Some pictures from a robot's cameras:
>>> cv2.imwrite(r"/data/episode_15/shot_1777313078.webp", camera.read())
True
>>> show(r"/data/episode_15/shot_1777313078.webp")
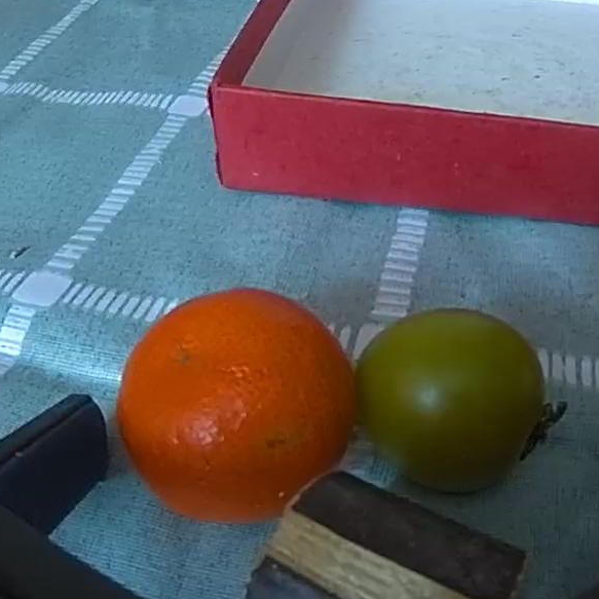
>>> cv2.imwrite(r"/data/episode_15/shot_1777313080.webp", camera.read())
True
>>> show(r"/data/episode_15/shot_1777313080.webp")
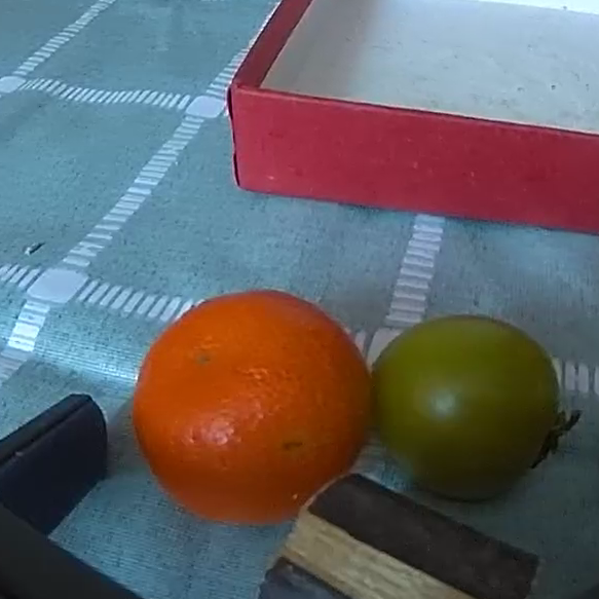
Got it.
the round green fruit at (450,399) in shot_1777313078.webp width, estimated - 35 millimetres
